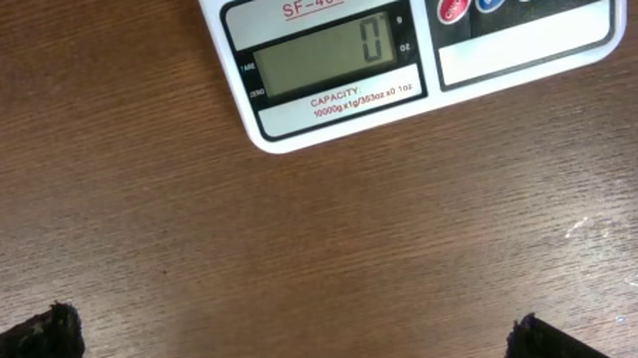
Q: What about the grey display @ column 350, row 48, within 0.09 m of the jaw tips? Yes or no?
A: No
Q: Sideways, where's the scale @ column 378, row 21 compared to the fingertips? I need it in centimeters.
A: Right by 2.9 cm
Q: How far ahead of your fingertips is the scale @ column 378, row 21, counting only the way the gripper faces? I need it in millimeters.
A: 108 mm
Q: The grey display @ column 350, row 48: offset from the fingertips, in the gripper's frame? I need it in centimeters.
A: Right by 1.9 cm, up by 4.0 cm, forward by 10.7 cm
